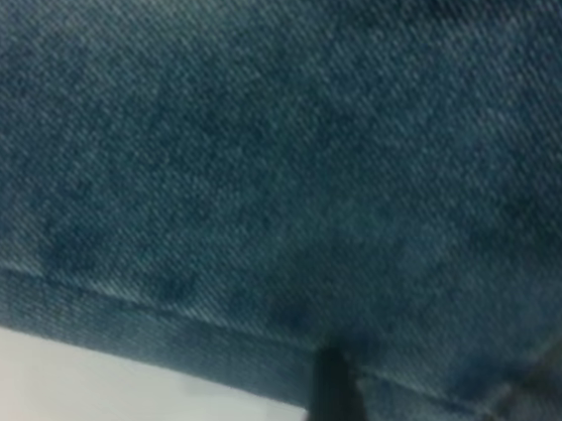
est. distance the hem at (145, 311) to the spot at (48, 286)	2 centimeters
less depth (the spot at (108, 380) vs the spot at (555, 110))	the spot at (555, 110)
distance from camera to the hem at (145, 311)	12 centimeters
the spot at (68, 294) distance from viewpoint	12 centimeters
